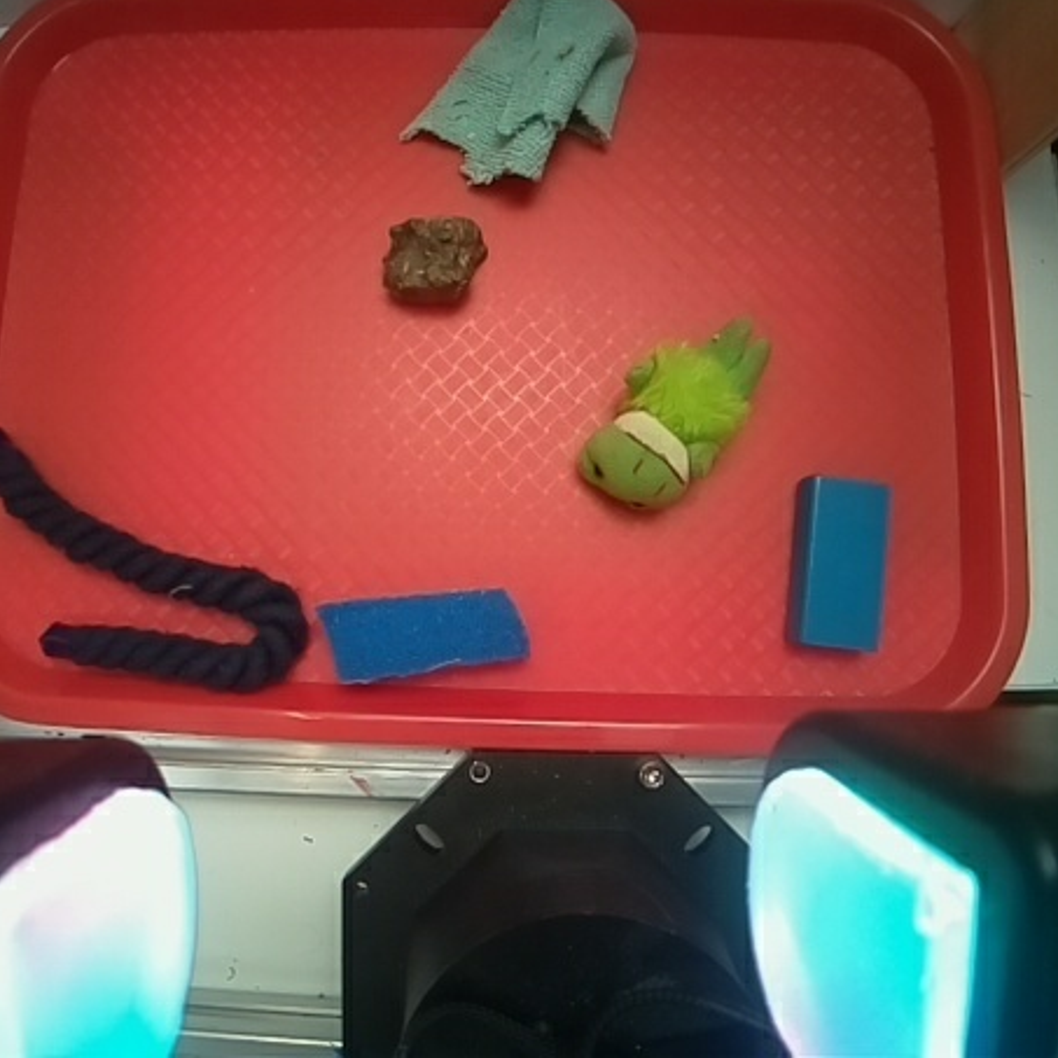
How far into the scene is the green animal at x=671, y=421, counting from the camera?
26.4 centimetres
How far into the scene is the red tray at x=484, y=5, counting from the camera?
30.3 centimetres
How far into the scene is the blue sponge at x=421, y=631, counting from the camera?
27.4 centimetres
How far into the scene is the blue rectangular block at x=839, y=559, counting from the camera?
27.7 centimetres
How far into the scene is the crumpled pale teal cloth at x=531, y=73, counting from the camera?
29.1 centimetres
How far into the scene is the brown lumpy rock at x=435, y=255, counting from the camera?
28.6 centimetres
